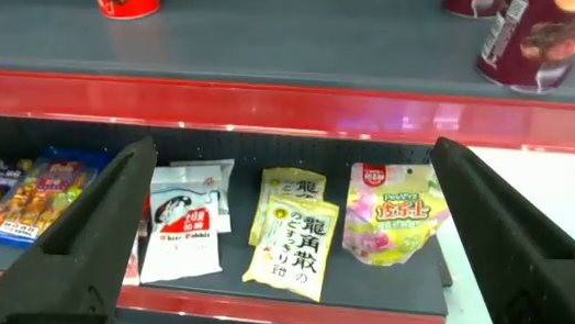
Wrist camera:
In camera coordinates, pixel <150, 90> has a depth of 11.8 in.
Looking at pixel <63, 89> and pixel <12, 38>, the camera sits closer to pixel <63, 89>.
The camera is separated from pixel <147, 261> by 24.4 in.
